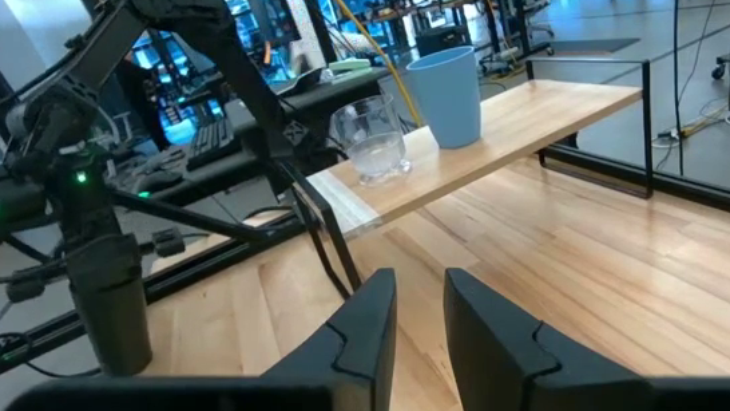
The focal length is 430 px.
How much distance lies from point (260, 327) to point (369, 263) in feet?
0.576

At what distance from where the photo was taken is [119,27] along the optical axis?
53.2cm

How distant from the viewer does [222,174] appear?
111.6 cm

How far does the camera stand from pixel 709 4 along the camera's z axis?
3.571m

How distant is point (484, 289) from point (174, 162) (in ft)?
4.208

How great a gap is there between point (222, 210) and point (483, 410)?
0.978 m

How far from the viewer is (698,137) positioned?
211.2cm

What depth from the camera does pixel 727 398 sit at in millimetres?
32

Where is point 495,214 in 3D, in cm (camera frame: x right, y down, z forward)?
(19.6, 1.4, 64.2)

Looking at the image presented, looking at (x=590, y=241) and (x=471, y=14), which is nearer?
(x=590, y=241)

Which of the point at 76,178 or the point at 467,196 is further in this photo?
the point at 467,196

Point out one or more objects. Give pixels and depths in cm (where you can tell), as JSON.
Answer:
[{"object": "small clear glass cup", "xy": [372, 142]}, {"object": "bright-blue cup", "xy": [444, 94], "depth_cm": 48.4}]

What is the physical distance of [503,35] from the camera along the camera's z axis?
4.165 meters

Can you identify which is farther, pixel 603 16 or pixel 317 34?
pixel 603 16

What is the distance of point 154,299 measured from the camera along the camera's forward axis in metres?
0.746

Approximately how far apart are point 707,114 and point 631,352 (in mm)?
2539

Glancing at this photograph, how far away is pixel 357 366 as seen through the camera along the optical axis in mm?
60

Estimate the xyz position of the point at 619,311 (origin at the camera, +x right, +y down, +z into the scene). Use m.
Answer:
(0.250, 0.104, 0.411)
